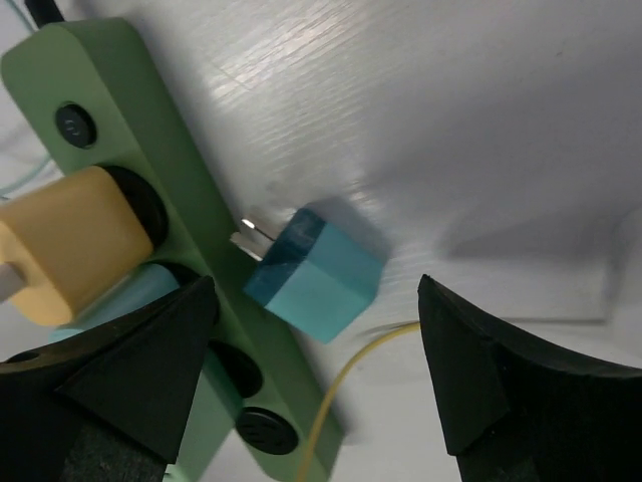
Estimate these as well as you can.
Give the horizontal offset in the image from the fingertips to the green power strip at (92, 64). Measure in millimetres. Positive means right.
-74
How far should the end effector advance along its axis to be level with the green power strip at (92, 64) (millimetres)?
46
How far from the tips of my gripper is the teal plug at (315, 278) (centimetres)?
0.4
